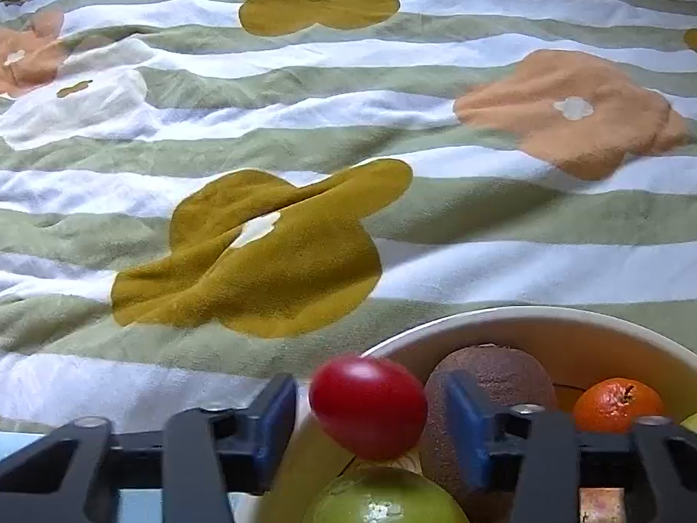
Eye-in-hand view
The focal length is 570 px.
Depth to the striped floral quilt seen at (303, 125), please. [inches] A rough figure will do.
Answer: around 26 in
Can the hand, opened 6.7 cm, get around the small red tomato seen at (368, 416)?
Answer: yes
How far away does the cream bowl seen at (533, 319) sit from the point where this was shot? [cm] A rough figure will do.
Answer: around 21 cm
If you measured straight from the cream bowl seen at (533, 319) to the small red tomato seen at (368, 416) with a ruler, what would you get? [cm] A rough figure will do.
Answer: around 9 cm
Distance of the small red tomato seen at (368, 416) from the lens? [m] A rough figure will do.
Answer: around 0.14 m
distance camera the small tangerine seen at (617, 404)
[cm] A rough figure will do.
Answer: around 18 cm
